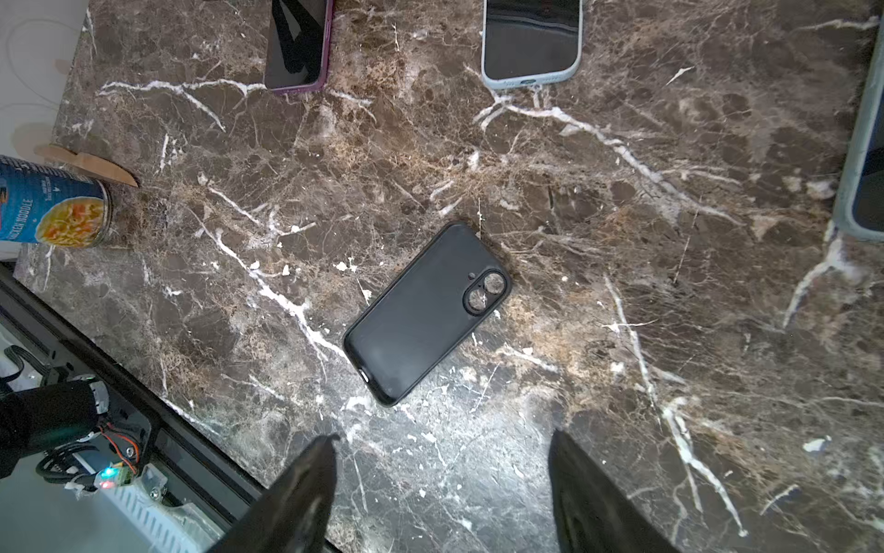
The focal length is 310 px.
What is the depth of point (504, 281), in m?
0.239
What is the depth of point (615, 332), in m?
0.220
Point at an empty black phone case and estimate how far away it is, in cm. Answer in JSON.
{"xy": [426, 310], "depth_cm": 25.8}
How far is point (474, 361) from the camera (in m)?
0.248
